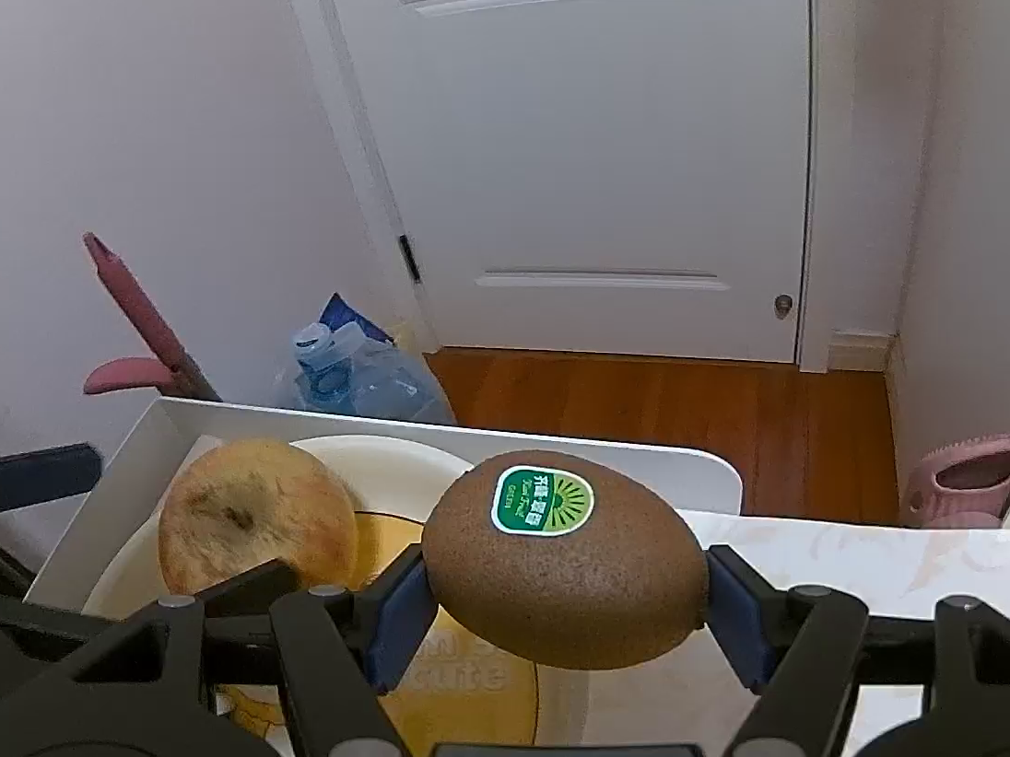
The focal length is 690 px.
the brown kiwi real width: 5.6 cm
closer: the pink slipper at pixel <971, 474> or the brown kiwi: the brown kiwi
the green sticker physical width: 1.9 cm
